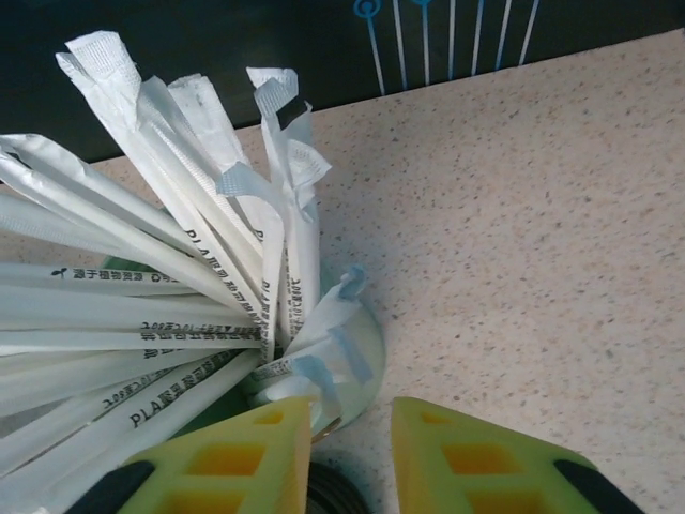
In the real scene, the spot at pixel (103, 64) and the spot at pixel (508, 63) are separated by 0.311 m, point to point.
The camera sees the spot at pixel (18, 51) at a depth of 0.277 m.
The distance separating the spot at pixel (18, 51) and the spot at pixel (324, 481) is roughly 0.336 m.
